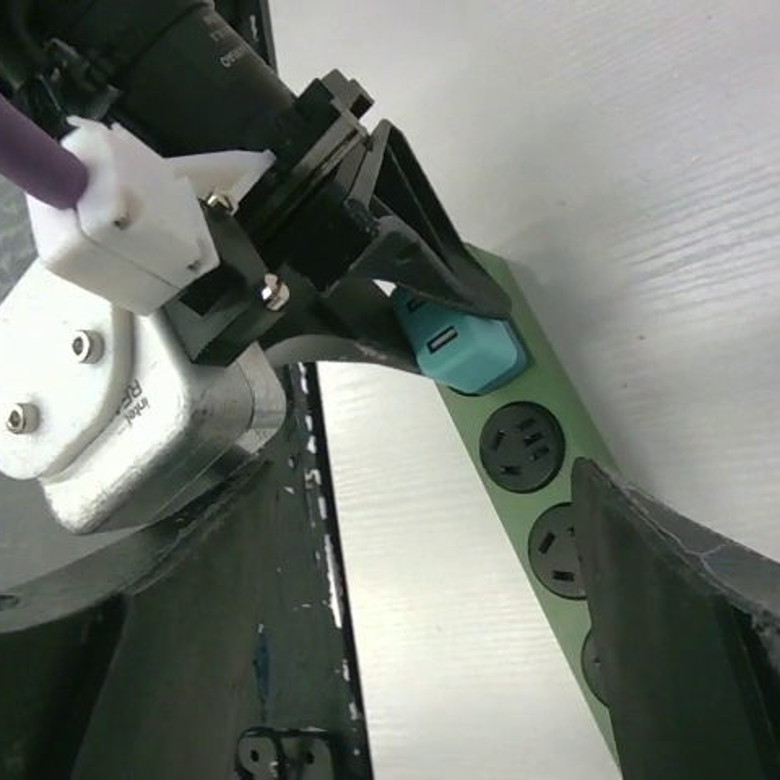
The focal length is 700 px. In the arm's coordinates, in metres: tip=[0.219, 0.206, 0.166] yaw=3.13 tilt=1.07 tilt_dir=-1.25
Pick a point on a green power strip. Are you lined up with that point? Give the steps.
Green power strip: at (545, 548)
Spot straight below the gripper: (631, 462)
Error right in the image: about -0.026 m
Error up in the image: about -0.033 m
Image right, in the arm's axes = (cos(yaw), sin(yaw)) = (cos(3.13), sin(3.13)) = (-1.000, 0.012)
Image up, in the arm's axes = (-sin(yaw), cos(yaw)) = (-0.012, -1.000)
Move = error right * image right + error up * image up = -0.026 * (-1.000, 0.012) + (-0.033) * (-0.012, -1.000) = (0.026, 0.033) m
Goal = tip + move = (0.219, 0.206) + (0.026, 0.033) = (0.245, 0.239) m
Distance to move = sqrt(0.026^2 + 0.033^2) = 0.042 m
Lined up (within 0.02 m)? 0.042 >= 0.02, so no
